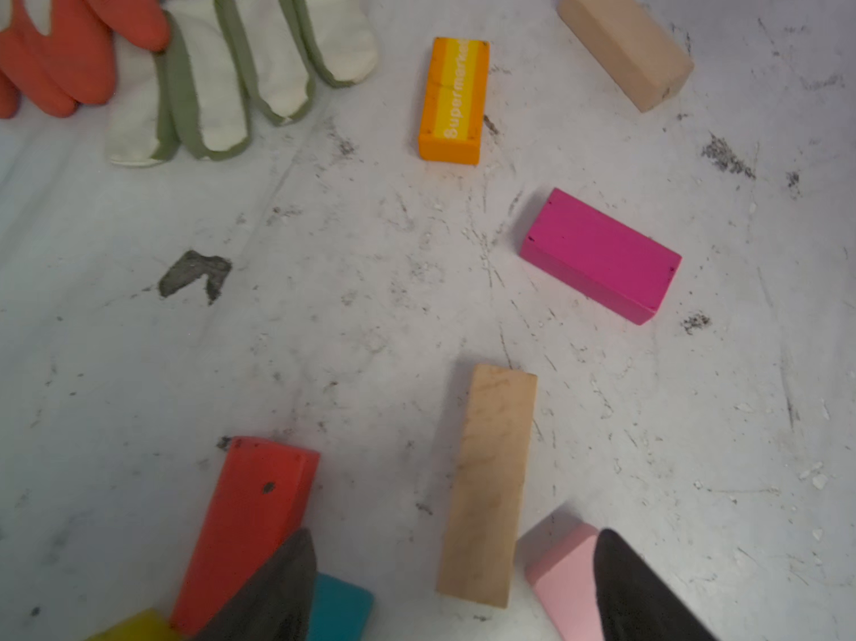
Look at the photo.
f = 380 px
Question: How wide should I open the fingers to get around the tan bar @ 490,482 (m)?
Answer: Roughly 0.025 m

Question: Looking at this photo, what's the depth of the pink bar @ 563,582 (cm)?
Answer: Roughly 12.8 cm

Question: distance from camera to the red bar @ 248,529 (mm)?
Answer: Roughly 133 mm

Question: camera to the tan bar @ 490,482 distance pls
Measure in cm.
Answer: Roughly 13.8 cm

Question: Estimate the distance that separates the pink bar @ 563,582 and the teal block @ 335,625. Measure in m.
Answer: Roughly 0.078 m

